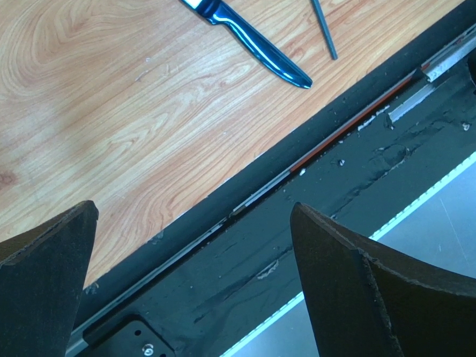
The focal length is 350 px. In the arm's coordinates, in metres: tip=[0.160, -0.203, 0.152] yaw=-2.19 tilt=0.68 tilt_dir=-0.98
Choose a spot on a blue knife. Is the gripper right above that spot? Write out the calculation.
Blue knife: pixel (272, 54)
Where the gripper would land: (147, 147)
Offset right in the image: about 0.106 m
Offset up in the image: about 0.075 m
Image right, in the arm's axes = (cos(yaw), sin(yaw)) = (cos(-2.19), sin(-2.19)) = (-0.580, -0.814)
Image up, in the arm's axes = (-sin(yaw), cos(yaw)) = (0.814, -0.580)
Move = offset right * image right + offset up * image up = 0.106 * (-0.580, -0.814) + 0.075 * (0.814, -0.580) = (0.000, -0.130) m
Goal = tip + move = (0.160, -0.203) + (0.000, -0.130) = (0.160, -0.333) m
Distance to move = sqrt(0.000^2 + (-0.130)^2) = 0.130 m
Lined up (within 0.02 m)? 0.130 >= 0.02, so no
